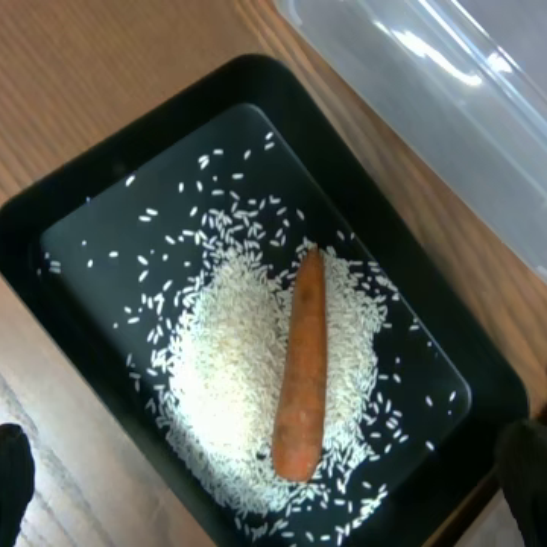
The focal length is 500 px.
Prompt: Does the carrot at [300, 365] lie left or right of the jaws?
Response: right

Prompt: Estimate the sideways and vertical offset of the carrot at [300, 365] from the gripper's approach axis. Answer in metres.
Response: 0.021 metres right; 0.093 metres down

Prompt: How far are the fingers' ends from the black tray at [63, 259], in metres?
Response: about 0.212 metres

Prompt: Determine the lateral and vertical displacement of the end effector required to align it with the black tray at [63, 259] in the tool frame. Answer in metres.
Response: 0.110 metres left; 0.040 metres down

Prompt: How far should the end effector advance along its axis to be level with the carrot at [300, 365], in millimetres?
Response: about 152 millimetres

